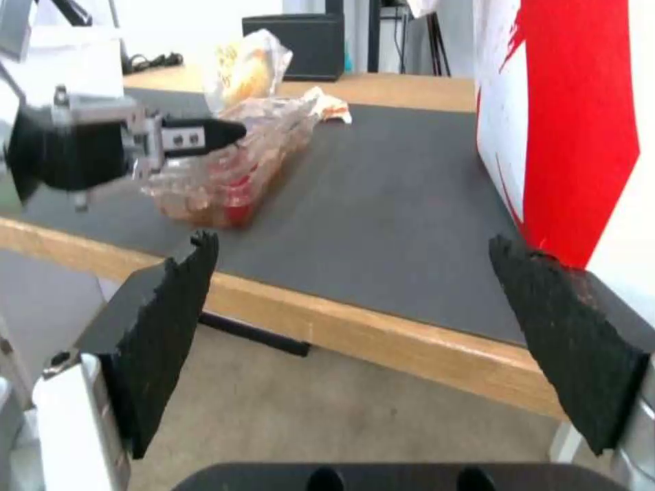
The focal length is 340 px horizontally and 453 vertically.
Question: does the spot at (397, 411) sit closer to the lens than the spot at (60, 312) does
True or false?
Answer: True.

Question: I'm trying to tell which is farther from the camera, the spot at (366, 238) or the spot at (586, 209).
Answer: The spot at (366, 238).

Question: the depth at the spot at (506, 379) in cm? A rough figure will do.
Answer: 17 cm.

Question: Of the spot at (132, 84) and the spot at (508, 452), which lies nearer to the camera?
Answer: The spot at (132, 84).

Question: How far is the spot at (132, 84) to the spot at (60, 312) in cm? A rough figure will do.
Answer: 87 cm.

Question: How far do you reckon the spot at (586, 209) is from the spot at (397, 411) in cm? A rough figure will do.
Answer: 102 cm.

